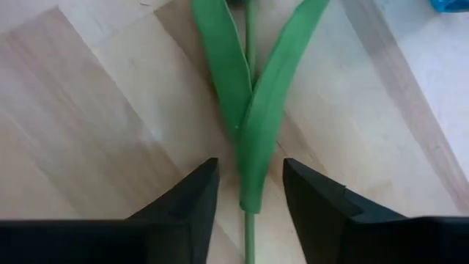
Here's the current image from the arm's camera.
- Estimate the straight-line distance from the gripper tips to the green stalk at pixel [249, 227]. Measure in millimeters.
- 28 mm, roughly.
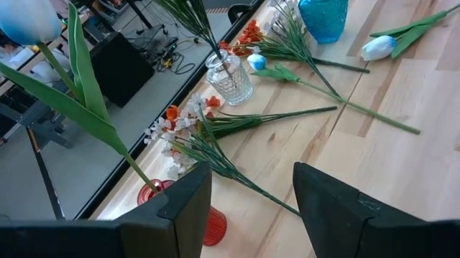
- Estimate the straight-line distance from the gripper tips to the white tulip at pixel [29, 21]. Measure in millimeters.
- 161 mm, roughly.
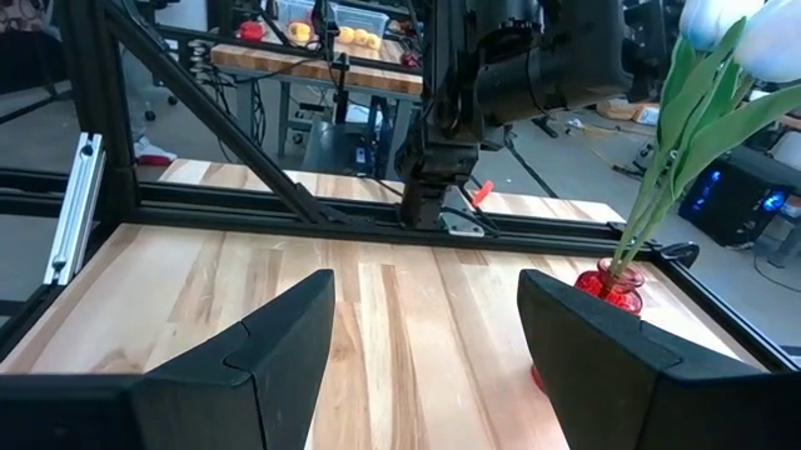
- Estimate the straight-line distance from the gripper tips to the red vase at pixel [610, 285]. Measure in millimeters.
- 260 mm, roughly.
